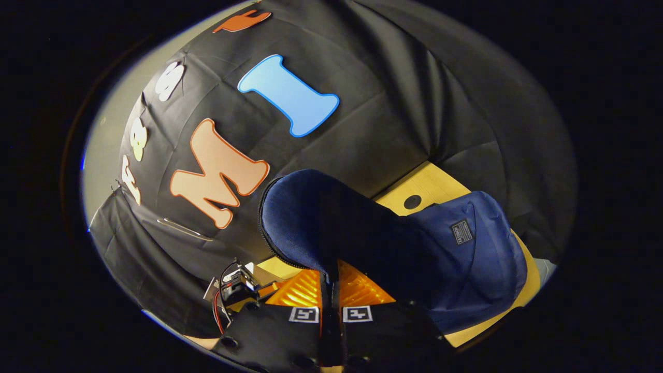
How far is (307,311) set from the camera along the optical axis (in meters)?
0.06

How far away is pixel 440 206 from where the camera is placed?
0.28m

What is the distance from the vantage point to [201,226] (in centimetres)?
55.5

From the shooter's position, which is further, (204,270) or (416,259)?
(204,270)

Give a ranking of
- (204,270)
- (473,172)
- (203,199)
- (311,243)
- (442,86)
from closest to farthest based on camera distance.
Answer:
(311,243)
(442,86)
(473,172)
(203,199)
(204,270)

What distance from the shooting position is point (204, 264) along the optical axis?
0.73 meters

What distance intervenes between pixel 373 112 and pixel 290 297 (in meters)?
0.45

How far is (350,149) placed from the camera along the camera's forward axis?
1.424 ft

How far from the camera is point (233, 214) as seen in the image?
52.8cm

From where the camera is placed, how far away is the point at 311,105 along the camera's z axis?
36.2 centimetres

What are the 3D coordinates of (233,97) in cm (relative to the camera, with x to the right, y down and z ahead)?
(-26.9, -29.2, 32.8)

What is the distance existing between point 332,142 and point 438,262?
0.39 metres

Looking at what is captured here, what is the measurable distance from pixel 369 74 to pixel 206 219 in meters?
0.80

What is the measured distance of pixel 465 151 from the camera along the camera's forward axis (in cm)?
42.3

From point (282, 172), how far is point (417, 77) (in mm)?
505

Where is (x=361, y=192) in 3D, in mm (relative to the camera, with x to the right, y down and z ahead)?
(94, 7, 521)

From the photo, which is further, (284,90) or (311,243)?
(284,90)
